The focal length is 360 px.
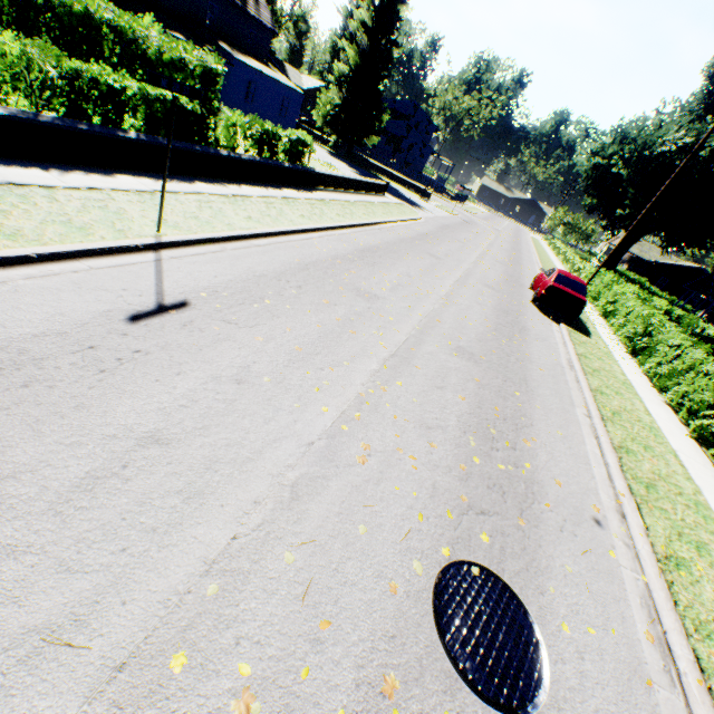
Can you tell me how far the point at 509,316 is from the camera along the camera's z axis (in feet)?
40.6

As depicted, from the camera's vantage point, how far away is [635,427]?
8.38m

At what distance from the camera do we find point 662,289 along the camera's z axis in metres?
52.8

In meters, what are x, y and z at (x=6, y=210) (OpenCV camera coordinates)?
(-5.05, -2.11, 5.14)

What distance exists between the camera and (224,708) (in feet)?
7.02

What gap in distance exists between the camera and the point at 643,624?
3.96 meters

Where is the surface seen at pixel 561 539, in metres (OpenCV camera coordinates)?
(2.59, 2.31, 4.51)

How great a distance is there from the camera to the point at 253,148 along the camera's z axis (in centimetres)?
1297

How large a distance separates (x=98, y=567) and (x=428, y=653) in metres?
2.54

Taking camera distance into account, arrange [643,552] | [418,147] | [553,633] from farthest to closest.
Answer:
1. [418,147]
2. [643,552]
3. [553,633]

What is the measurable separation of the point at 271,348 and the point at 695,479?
354 inches

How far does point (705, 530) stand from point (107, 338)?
9354mm

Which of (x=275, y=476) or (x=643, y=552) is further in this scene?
(x=643, y=552)

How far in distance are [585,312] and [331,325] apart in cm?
1762

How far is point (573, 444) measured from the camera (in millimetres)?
6715

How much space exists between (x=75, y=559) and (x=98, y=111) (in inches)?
389

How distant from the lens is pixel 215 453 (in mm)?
3486

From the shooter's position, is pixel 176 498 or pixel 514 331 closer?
pixel 176 498

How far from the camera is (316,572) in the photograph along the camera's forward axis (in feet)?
9.76

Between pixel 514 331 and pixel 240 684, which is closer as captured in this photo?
pixel 240 684

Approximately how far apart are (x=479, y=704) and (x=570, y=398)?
735cm

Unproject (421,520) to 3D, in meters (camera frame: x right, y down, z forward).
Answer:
(0.69, 1.76, 3.83)

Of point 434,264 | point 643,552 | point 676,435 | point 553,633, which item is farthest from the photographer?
point 434,264
